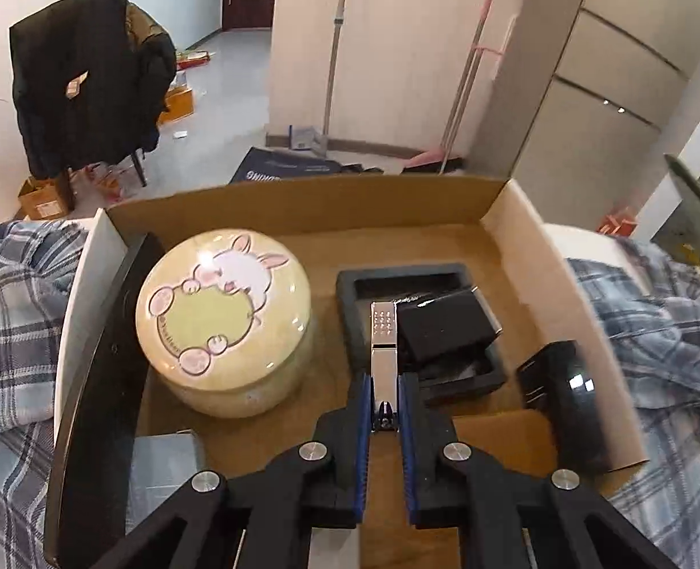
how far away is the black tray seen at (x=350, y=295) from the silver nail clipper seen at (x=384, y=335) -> 0.039 m
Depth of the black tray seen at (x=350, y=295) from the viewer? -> 0.162 m
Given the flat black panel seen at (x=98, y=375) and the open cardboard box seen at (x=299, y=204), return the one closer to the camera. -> the flat black panel
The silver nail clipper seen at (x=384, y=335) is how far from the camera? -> 0.127 m
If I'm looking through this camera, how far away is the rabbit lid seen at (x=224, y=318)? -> 0.117 m
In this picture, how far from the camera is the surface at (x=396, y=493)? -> 0.129 m
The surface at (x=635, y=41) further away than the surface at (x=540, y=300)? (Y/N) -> Y
